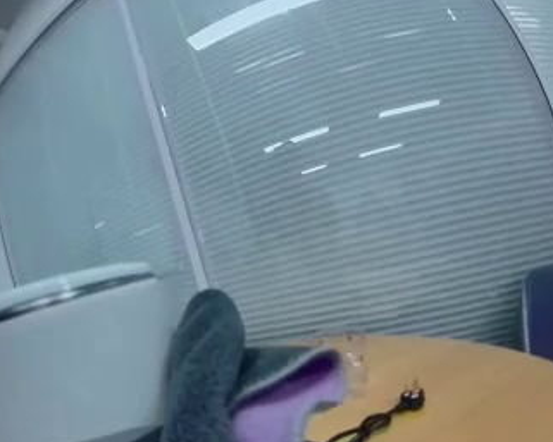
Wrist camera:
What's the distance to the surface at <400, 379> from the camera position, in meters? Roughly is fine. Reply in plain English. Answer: The camera is separated from the surface at <400, 379> by 0.38 meters.
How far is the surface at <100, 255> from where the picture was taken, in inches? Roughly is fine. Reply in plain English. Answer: From the viewpoint of this photo, the surface at <100, 255> is 31 inches away.
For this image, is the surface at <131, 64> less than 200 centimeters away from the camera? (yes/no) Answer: Yes
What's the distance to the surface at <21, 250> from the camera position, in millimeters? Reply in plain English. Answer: Seen from the camera, the surface at <21, 250> lies at a depth of 889 millimeters.
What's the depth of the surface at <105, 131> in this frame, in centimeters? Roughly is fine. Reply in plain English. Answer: The surface at <105, 131> is at a depth of 81 centimeters.
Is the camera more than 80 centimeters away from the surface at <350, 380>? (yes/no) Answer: No
